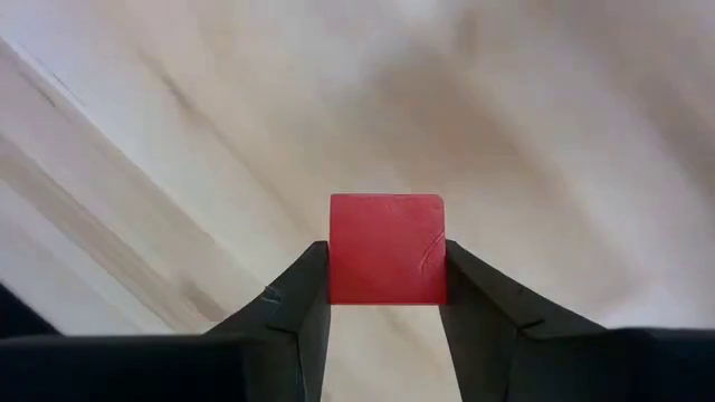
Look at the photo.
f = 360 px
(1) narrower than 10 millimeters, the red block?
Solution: no
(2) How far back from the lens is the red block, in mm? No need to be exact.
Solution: 92 millimeters
